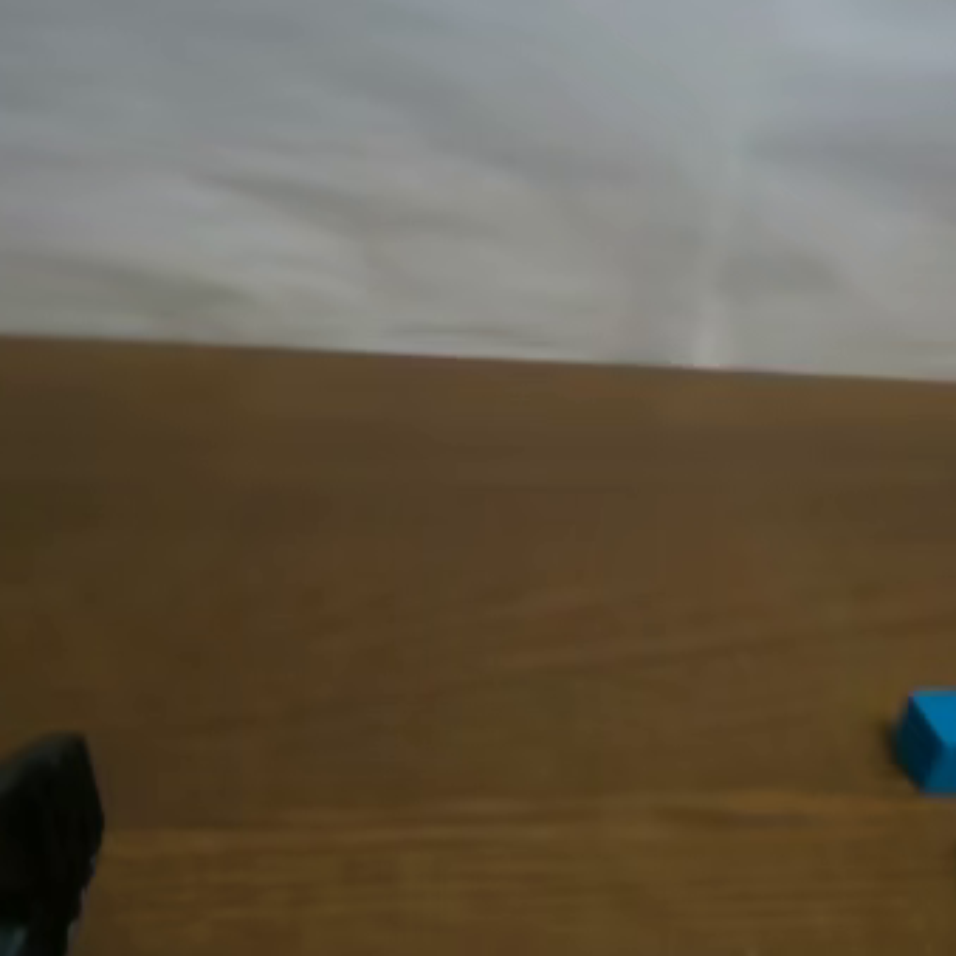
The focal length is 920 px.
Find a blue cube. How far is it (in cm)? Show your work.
Location: (951, 740)
Edges: (948, 689), (948, 793)
Apparent size = 793 - 689 = 104 px
Actual size ~ 3.9 cm
Depth = focal length * actual size / apparent size = 920 * 3.9 / 104 = 34.5 cm
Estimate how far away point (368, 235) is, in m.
0.595
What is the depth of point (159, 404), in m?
0.532
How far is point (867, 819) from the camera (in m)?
0.329
